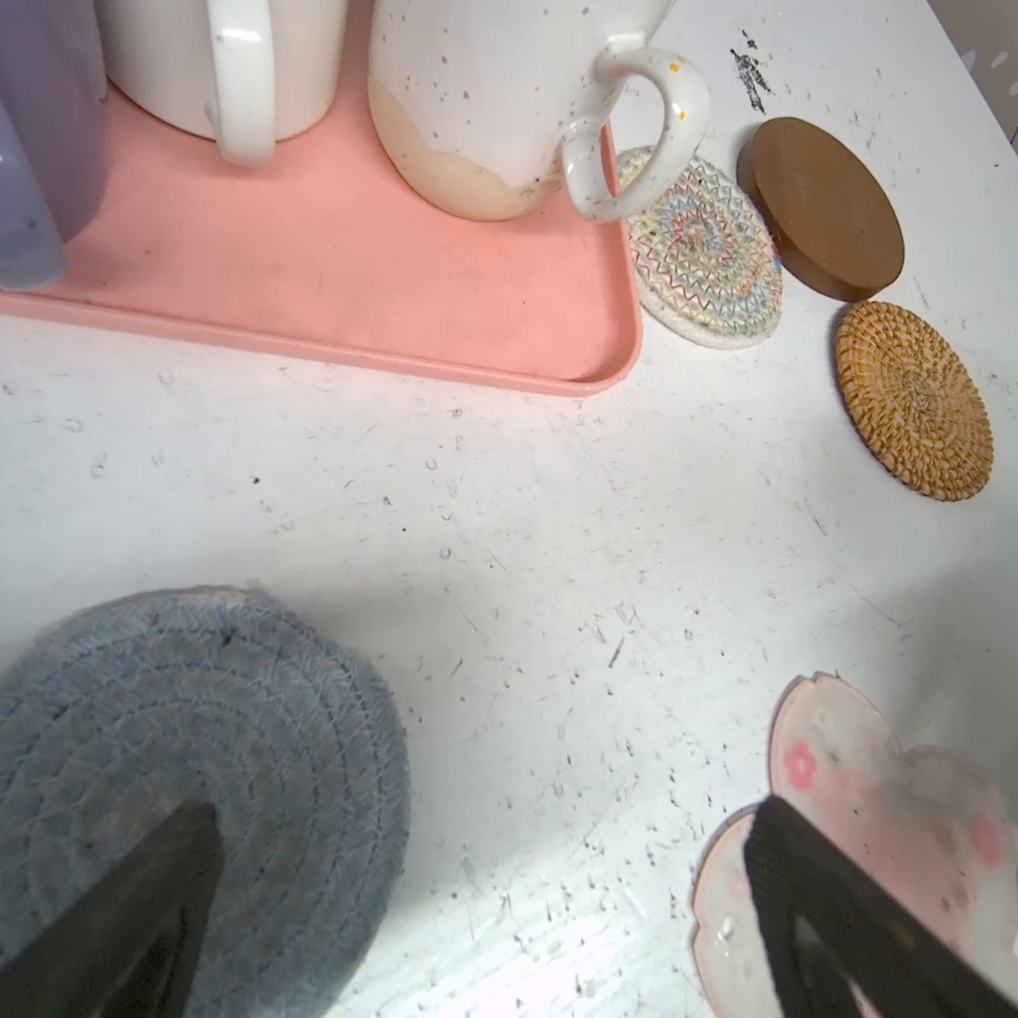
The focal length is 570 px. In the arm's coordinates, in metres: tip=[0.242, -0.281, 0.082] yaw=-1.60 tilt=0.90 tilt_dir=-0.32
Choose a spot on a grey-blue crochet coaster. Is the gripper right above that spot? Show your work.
Grey-blue crochet coaster: at (186, 694)
Where the gripper would land: (385, 795)
Error right in the picture ≈ -0.053 m
Error up in the picture ≈ 0.023 m
Picture right, in the arm's axes = (cos(yaw), sin(yaw)) = (cos(-1.60), sin(-1.60)) = (-0.029, -1.000)
Picture up, in the arm's axes = (-sin(yaw), cos(yaw)) = (1.000, -0.029)
Move = error right × picture right + error up × picture up = -0.053 × (-0.029, -1.000) + 0.023 × (1.000, -0.029) = (0.025, 0.052) m
New position = tip + move = (0.242, -0.281) + (0.025, 0.052) = (0.267, -0.229) m
Distance to move = √(0.025² + 0.052²) = 0.058 m
Lined up (within 0.02 m)? 0.058 ≥ 0.02, so no
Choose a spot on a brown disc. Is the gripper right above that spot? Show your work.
Brown disc: at (813, 188)
Where the gripper would land: (385, 795)
Error right in the picture ≈ 0.222 m
Error up in the picture ≈ 0.280 m
Picture right, in the arm's axes = (cos(yaw), sin(yaw)) = (cos(-1.60), sin(-1.60)) = (-0.029, -1.000)
Picture up, in the arm's axes = (-sin(yaw), cos(yaw)) = (1.000, -0.029)
Move = error right × picture right + error up × picture up = 0.222 × (-0.029, -1.000) + 0.280 × (1.000, -0.029) = (0.274, -0.230) m
New position = tip + move = (0.242, -0.281) + (0.274, -0.230) = (0.516, -0.511) m
Distance to move = √(0.274² + (-0.230)²) = 0.358 m
Lined up (within 0.02 m)? 0.358 ≥ 0.02, so no
